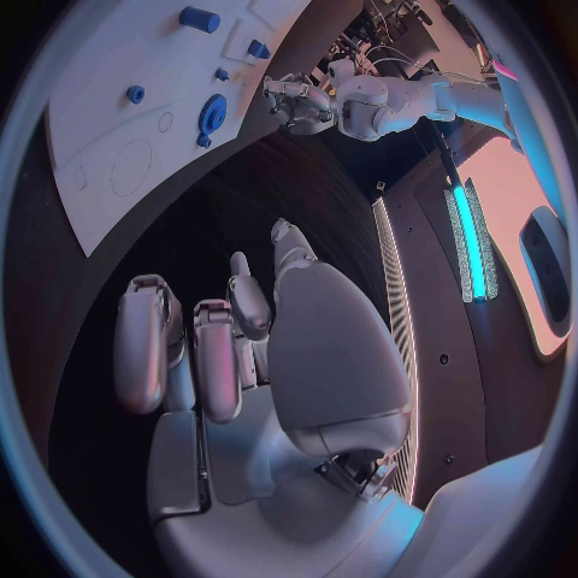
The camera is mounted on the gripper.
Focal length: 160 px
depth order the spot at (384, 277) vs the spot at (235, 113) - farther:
The spot at (384, 277)
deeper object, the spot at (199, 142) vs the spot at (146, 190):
The spot at (199, 142)
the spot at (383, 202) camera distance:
254.3 cm
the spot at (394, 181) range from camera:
241.1 cm
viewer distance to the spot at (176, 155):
19.7 cm
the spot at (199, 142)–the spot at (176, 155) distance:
4.9 cm
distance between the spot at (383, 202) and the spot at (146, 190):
333.9 cm
